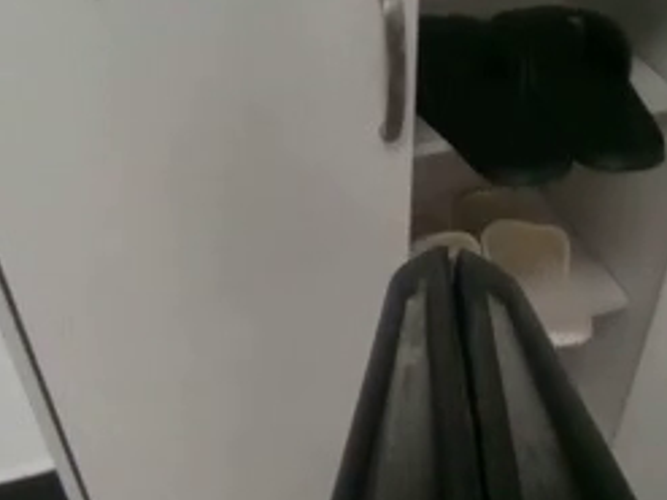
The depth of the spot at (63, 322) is 50.2 centimetres.
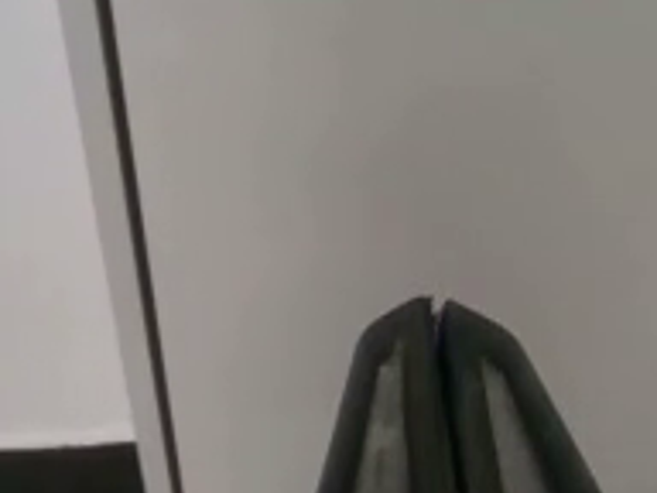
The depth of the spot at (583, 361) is 35.7 centimetres.
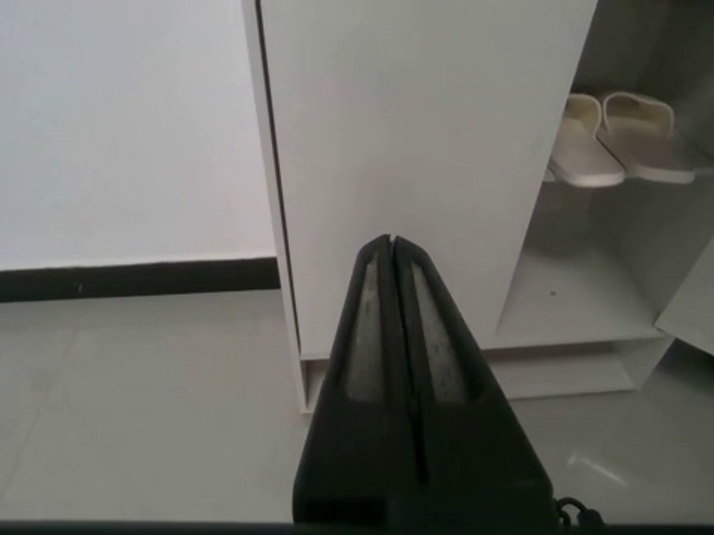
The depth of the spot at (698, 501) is 60.8 centimetres.
